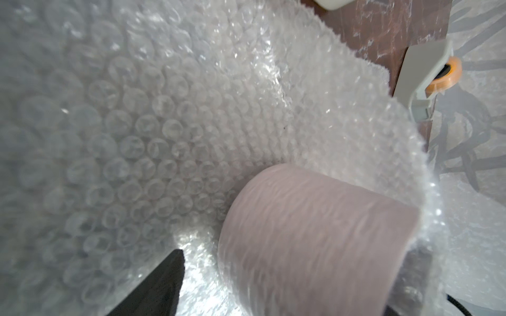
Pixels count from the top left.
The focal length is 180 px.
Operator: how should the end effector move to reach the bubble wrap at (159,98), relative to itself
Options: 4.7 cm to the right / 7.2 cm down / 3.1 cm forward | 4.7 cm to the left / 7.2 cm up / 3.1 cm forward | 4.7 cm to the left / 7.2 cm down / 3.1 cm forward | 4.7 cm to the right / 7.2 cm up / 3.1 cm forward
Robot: 4.7 cm to the left / 7.2 cm up / 3.1 cm forward
